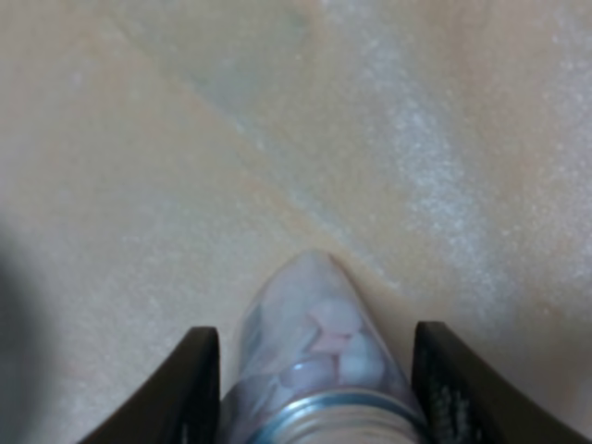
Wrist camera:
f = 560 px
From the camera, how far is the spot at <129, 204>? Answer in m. 0.150 metres
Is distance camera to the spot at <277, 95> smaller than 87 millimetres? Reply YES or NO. NO
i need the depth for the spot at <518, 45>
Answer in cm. 14.2 centimetres
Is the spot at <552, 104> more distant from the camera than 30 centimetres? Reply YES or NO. NO
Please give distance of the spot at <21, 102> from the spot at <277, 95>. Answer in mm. 66 millimetres
